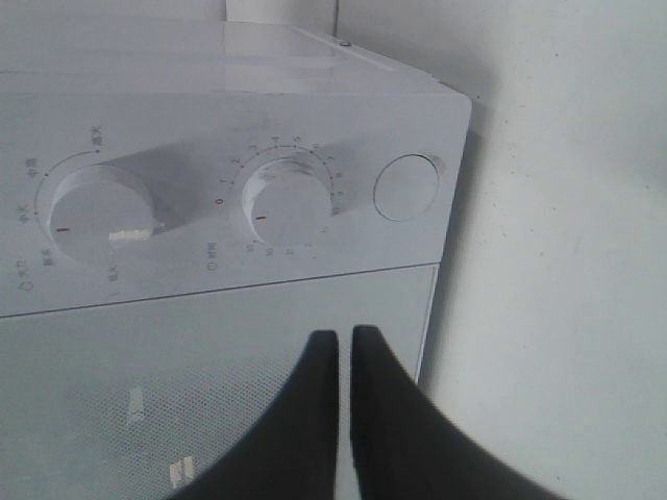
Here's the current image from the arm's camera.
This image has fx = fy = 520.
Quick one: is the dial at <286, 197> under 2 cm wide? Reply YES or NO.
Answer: NO.
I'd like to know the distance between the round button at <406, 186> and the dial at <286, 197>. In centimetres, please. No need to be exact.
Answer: It's about 7 cm.
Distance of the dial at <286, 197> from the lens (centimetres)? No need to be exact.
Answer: 22 cm.
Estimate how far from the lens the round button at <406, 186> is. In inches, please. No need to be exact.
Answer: Somewhere near 10 in.
